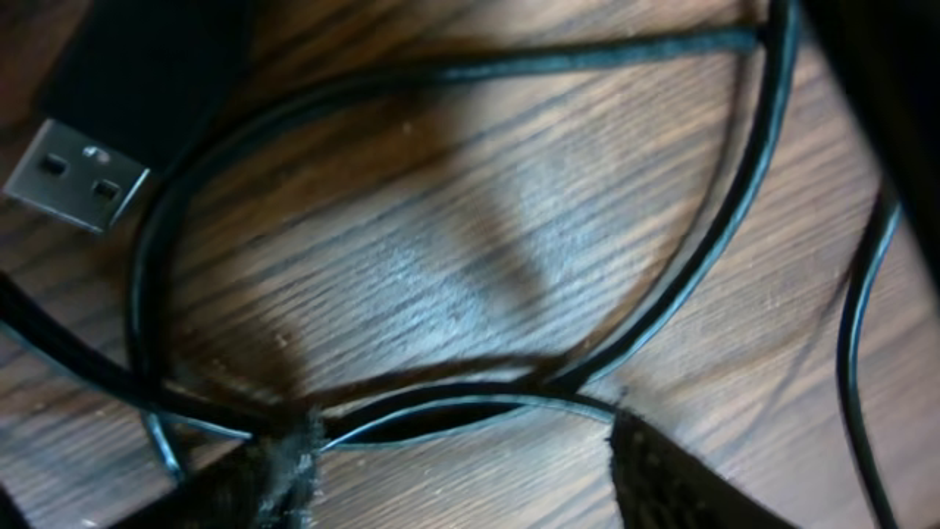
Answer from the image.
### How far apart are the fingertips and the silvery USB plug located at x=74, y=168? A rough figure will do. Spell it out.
Three inches.

